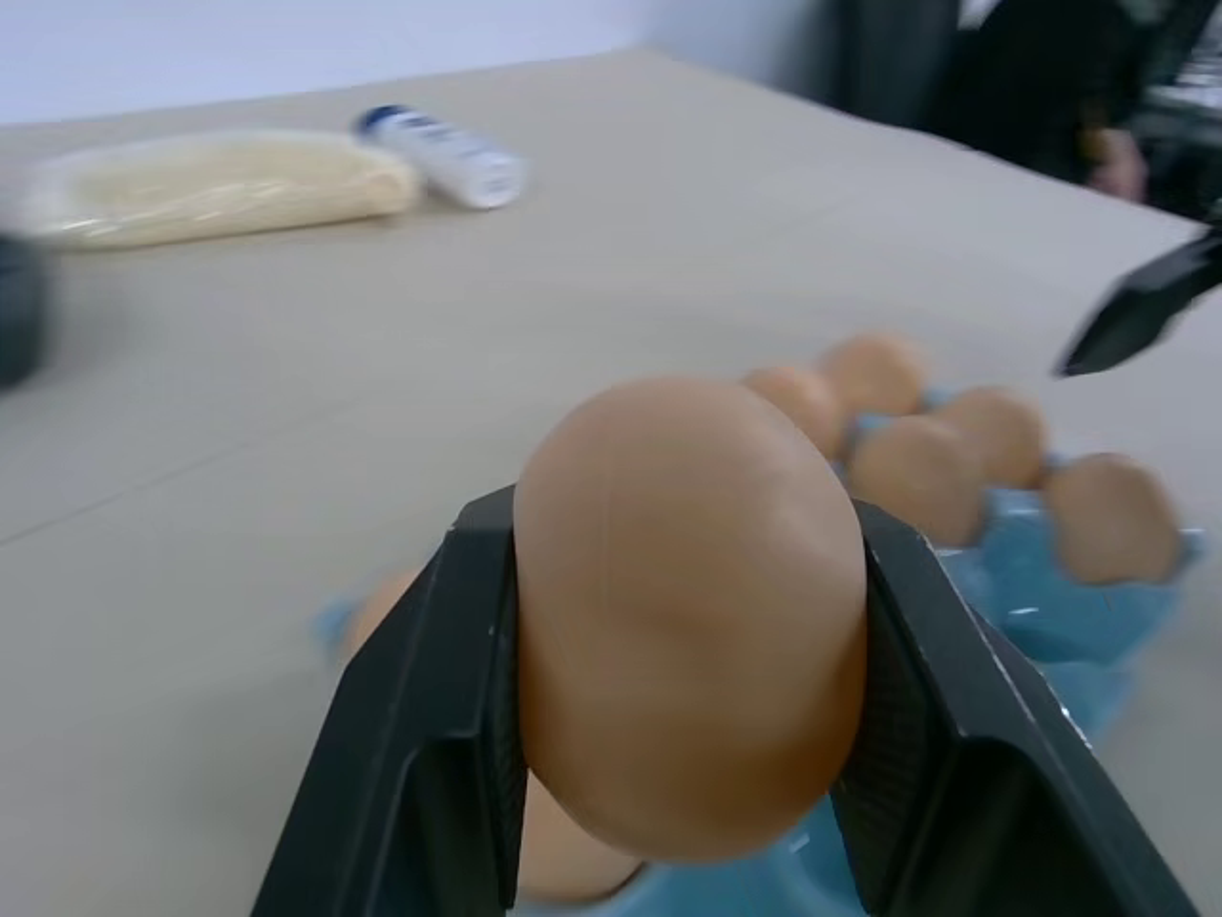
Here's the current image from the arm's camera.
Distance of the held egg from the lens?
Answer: 66 millimeters
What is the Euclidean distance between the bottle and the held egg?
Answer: 427 millimeters
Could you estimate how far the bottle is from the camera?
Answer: 434 millimeters
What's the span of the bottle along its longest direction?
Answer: 112 millimeters
